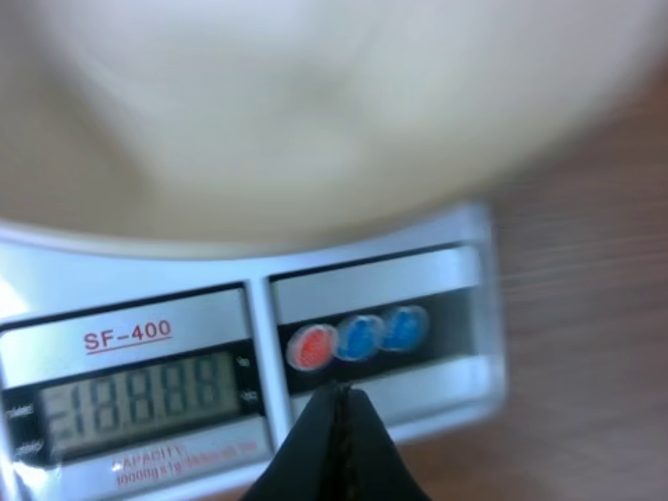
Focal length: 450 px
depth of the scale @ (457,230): 145 mm
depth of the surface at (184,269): 126 mm
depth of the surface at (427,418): 145 mm
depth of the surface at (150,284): 124 mm
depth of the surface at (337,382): 139 mm
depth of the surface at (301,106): 120 mm
